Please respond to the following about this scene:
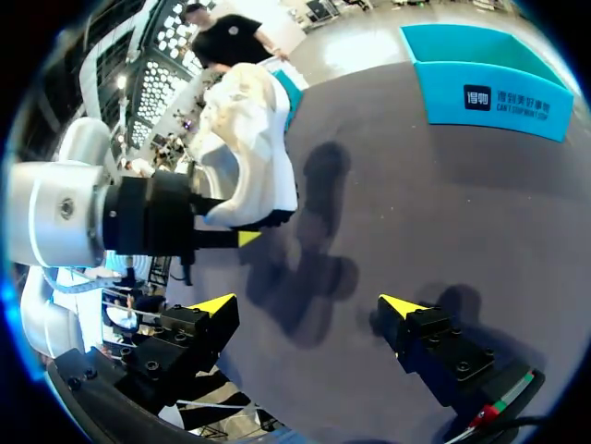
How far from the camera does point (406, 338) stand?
71mm

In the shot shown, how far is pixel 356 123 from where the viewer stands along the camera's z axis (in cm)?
40.0

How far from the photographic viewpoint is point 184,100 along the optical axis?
4738 millimetres

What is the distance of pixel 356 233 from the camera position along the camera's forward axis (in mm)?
313

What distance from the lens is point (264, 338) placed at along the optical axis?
34.0 cm

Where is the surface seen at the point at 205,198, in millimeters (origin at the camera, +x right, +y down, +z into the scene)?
(-116, -32, 195)

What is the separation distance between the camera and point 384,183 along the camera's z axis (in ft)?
1.029

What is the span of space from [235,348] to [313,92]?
81.9 cm

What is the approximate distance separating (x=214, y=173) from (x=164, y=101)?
7.698 meters

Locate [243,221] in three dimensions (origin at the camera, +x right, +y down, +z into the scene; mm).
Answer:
(-78, -7, 224)

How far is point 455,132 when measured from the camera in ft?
0.836

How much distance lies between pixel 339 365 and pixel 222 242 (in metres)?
0.250

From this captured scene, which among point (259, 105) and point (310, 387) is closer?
point (259, 105)

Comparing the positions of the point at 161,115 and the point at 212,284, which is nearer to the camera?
the point at 212,284

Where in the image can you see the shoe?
(248, 153)

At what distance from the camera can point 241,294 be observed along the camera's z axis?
1.370ft

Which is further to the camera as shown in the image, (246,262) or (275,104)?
(246,262)

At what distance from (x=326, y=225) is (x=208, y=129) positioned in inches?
9.86
